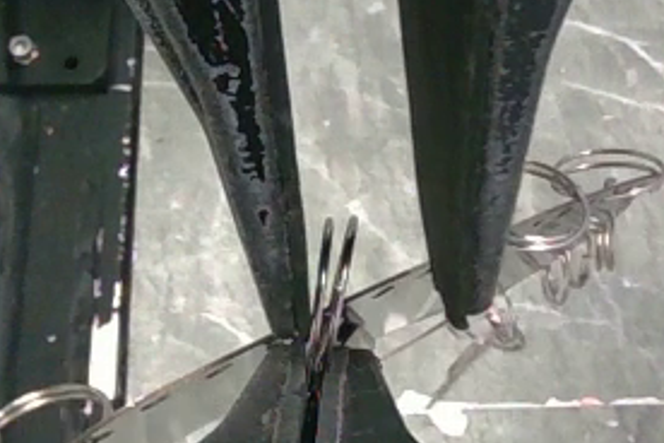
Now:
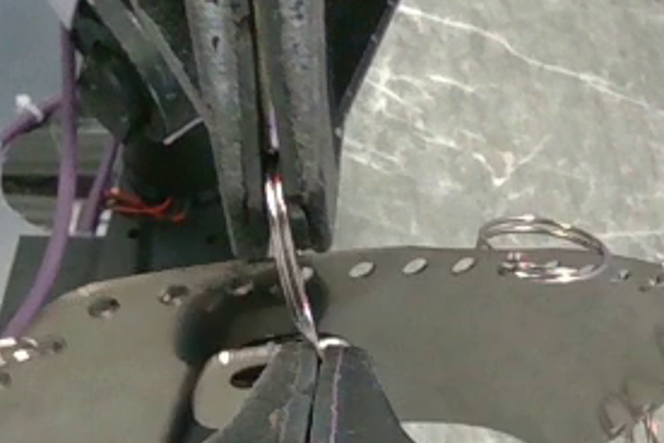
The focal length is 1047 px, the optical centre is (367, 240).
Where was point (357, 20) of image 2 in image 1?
moved
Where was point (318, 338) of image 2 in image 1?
moved
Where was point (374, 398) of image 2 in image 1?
on the gripper
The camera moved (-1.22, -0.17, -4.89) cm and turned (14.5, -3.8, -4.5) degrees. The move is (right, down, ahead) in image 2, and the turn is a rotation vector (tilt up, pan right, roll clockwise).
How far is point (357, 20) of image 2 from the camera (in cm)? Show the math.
In image 1: it moved, so can't triangulate
Estimated depth ≈ 17.5 cm
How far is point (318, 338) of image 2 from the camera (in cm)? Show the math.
In image 1: it moved, so can't triangulate
Estimated depth ≈ 14.6 cm
